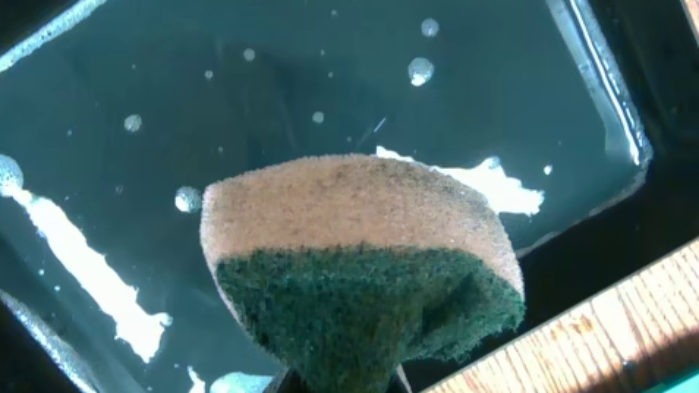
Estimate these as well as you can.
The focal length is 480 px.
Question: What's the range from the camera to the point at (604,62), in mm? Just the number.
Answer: 182

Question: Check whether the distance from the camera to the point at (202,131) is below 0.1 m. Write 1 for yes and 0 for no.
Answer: 0

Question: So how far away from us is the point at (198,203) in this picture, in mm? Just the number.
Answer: 187

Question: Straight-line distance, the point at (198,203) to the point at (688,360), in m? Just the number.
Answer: 0.234

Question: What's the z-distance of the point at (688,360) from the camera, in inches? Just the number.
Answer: 8.8

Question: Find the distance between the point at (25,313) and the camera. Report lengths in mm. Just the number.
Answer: 191

